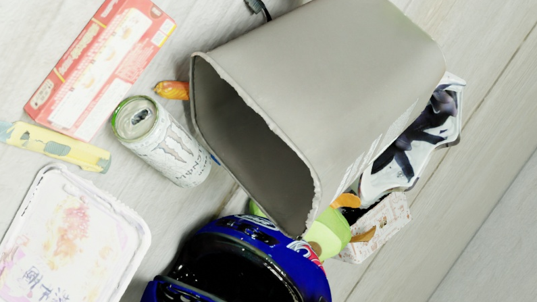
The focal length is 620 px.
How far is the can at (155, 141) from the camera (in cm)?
70.2
